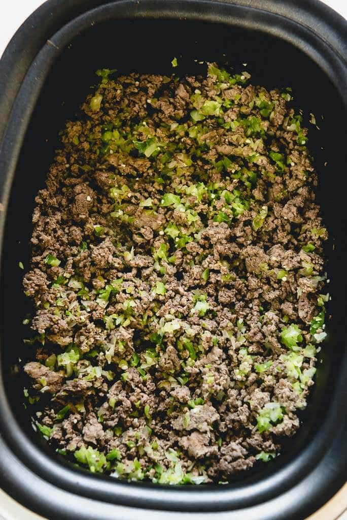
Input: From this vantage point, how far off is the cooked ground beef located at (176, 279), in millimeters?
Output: 432 mm
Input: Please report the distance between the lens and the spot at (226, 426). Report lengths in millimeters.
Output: 407 mm
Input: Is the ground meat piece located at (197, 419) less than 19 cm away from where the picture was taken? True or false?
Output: False
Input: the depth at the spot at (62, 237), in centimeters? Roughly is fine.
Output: 42 cm
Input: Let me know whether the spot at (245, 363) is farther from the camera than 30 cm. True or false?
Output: True
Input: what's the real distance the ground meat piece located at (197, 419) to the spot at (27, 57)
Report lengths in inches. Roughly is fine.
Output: 9 in
